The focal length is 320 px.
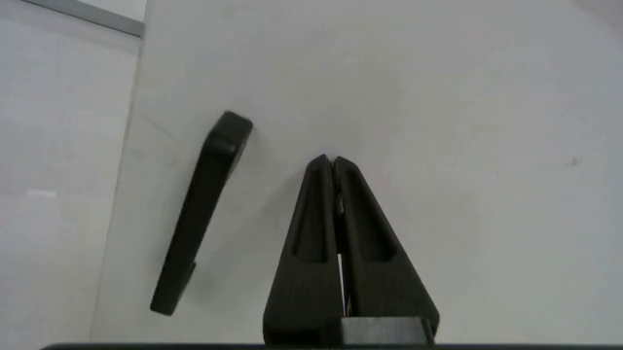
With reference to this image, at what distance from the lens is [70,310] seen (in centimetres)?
59.8

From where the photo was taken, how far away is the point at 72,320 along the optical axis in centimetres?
59.4

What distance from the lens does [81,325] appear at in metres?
0.596
